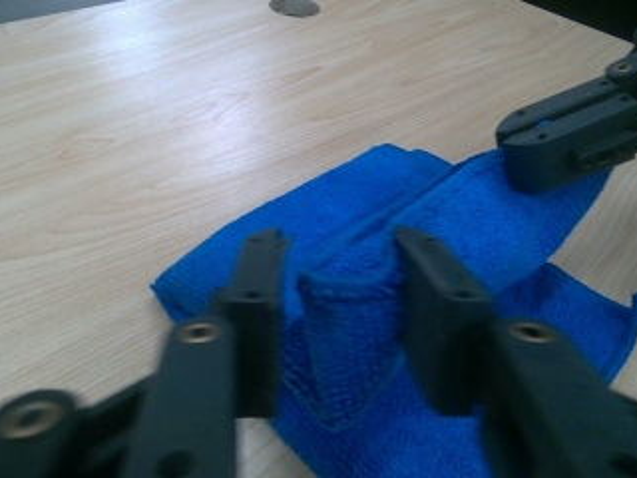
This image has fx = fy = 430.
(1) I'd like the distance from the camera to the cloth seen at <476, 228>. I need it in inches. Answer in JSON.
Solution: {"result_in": 5.3}
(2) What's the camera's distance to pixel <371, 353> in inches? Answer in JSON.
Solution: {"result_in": 3.6}
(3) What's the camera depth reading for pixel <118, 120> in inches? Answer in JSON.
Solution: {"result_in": 10.3}
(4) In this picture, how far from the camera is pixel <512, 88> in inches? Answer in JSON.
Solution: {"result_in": 14.0}
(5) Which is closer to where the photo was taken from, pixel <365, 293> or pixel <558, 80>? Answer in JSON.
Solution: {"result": "pixel <365, 293>"}
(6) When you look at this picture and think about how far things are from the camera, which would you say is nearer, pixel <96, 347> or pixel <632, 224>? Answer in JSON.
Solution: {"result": "pixel <96, 347>"}
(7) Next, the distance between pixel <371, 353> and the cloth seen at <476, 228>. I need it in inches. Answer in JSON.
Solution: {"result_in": 2.5}
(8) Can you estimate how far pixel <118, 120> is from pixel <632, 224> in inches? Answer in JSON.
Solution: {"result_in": 12.3}
